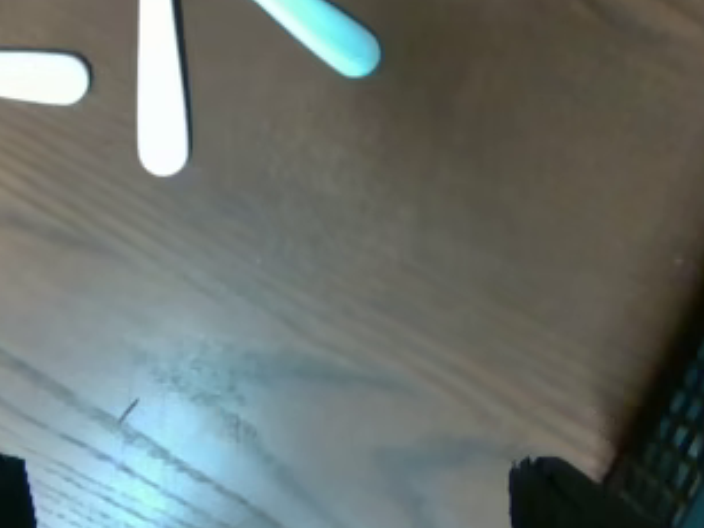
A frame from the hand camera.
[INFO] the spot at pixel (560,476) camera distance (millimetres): 90
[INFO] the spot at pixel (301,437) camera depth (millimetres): 337
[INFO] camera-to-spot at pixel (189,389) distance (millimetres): 333
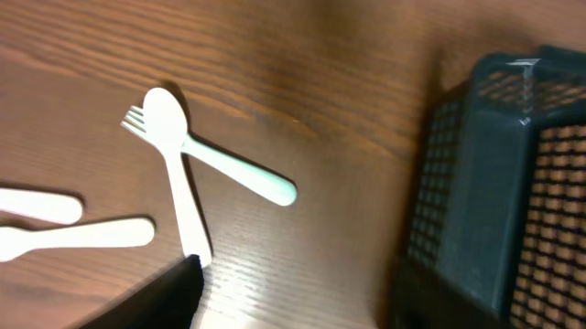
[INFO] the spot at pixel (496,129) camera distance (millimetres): 281
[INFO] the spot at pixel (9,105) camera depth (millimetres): 258
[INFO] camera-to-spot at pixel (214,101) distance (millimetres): 269
